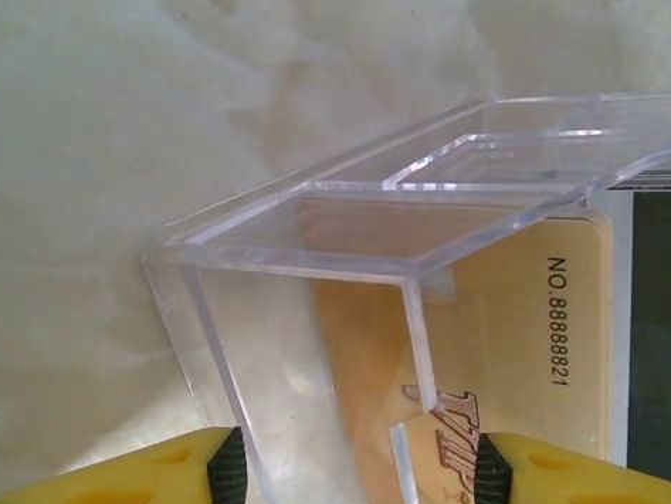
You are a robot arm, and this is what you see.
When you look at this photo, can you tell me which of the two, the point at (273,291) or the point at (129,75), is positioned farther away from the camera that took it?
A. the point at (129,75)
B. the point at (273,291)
B
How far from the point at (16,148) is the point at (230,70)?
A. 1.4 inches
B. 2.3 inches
A
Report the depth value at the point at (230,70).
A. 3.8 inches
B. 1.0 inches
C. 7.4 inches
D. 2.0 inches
A
